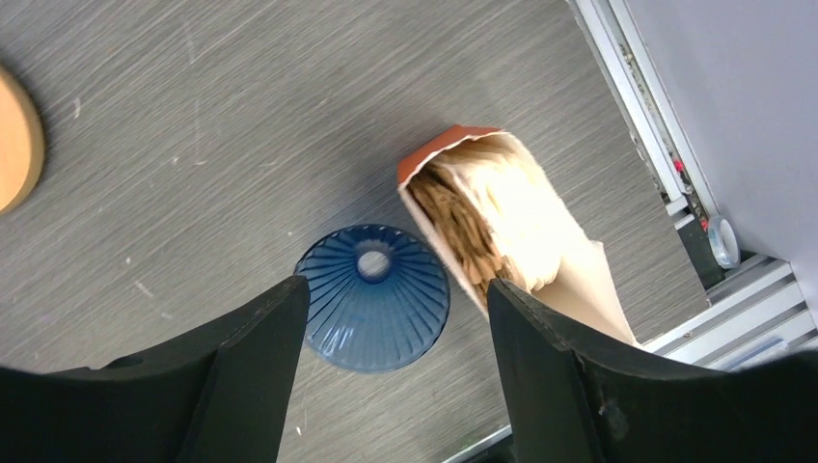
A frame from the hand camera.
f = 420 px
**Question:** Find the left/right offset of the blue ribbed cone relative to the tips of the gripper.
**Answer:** left 0.020 meters

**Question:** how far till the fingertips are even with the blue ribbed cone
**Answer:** 0.104 meters

